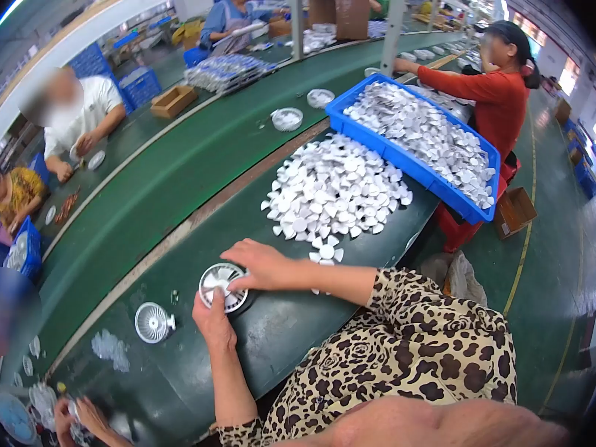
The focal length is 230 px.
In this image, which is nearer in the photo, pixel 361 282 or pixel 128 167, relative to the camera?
pixel 361 282

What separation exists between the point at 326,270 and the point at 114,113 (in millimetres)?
1155

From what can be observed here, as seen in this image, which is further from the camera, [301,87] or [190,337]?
[301,87]

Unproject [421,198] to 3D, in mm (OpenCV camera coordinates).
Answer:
(337, -68, 556)

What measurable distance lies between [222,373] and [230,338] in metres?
0.07

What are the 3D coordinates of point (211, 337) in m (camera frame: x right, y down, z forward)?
(-0.144, 0.194, 0.334)

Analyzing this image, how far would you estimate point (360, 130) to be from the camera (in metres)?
0.59

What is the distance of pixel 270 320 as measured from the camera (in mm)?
433

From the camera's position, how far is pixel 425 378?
0.16m

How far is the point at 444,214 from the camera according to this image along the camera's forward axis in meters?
1.07

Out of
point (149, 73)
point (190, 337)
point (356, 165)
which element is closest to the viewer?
point (190, 337)

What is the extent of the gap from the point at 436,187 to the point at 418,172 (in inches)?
2.50

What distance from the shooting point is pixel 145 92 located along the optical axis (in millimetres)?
1839

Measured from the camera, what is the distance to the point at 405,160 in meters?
0.56

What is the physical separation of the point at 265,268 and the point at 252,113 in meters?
0.58

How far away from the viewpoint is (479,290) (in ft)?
2.73

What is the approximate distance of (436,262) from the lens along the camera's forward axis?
3.227 ft

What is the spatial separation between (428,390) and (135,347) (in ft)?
1.87

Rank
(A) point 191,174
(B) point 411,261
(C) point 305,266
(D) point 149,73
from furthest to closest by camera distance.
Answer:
(D) point 149,73
(B) point 411,261
(A) point 191,174
(C) point 305,266

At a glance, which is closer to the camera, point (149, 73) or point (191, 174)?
point (191, 174)

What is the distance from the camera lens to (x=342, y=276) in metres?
0.37

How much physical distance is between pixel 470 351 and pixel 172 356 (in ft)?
1.71

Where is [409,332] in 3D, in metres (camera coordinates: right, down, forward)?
(0.144, 0.137, 0.244)
